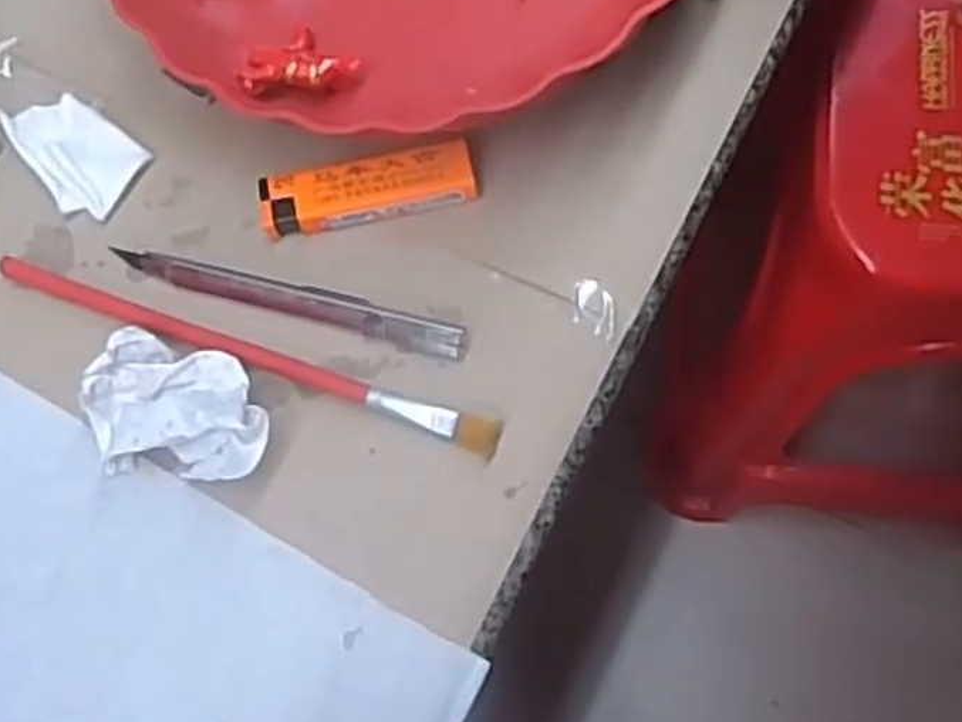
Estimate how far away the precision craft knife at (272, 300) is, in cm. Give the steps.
Edges: (113, 250), (468, 349)
Real size across the line of sight ≈ 13.6 cm
Size in pixels = √((468 - 113)² + (349 - 250)²) = 369 px
Focal length ≈ 1050 px
Distance from the camera = focal length × real size / size in pixels = 1050 × 13.6 / 369 = 38.7 cm
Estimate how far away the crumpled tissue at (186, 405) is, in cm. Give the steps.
Edges: (82, 414), (268, 414)
Real size across the line of sight ≈ 6.4 cm
Size in pixels = 268 - 82 = 186 px
Distance from the camera = focal length × real size / size in pixels = 1050 × 6.4 / 186 = 36.1 cm
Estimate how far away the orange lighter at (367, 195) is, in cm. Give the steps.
Edges: (259, 211), (475, 166)
Real size across the line of sight ≈ 8.2 cm
Size in pixels = √((475 - 259)² + (211 - 166)²) = 221 px
Distance from the camera = focal length × real size / size in pixels = 1050 × 8.2 / 221 = 39.0 cm
